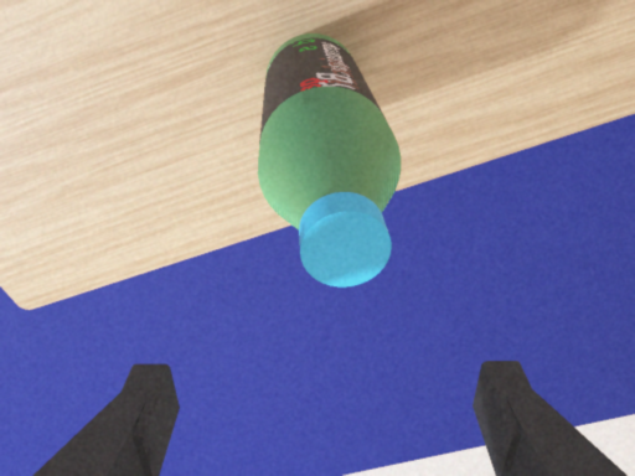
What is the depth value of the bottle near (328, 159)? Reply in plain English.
Close to 0.179 meters.
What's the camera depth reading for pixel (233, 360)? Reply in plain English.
Estimated at 0.466 meters.
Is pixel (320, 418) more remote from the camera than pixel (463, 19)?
yes
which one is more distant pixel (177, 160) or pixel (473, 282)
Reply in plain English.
Pixel (473, 282) is farther.
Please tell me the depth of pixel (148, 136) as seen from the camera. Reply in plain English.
Maybe 0.342 meters.
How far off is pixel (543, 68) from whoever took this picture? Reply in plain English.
It's roughly 0.334 meters from the lens.
